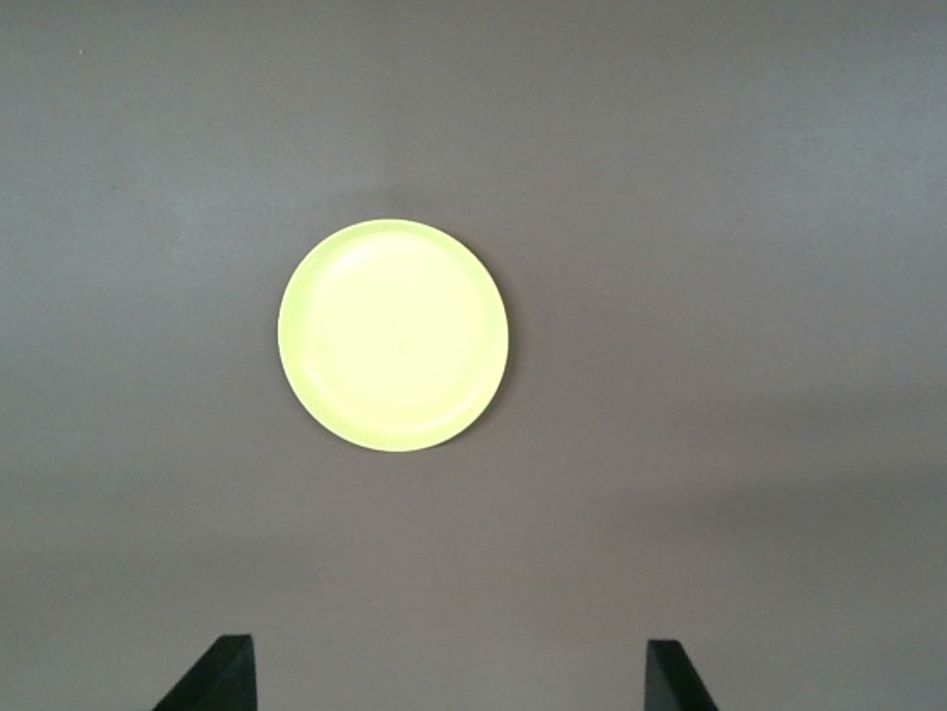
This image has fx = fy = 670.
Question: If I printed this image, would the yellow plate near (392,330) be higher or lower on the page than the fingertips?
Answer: higher

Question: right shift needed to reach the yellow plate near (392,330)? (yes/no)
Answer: no

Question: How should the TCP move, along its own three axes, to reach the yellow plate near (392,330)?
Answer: 7.5 cm left; 8.4 cm up; 39.4 cm forward

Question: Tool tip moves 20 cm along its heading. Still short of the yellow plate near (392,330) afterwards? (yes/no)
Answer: yes

